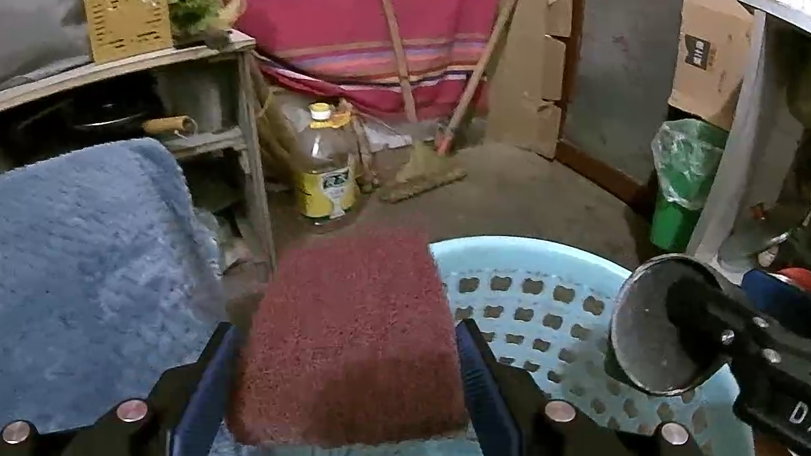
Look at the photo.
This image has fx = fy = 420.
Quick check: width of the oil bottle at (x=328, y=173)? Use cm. 15 cm.
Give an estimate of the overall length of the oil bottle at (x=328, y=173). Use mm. 319 mm.
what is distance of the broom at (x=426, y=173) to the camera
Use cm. 133 cm.
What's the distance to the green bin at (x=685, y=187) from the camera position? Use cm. 69 cm.
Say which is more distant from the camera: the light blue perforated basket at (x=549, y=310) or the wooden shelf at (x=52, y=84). The wooden shelf.
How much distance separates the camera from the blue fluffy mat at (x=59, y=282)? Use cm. 22 cm.
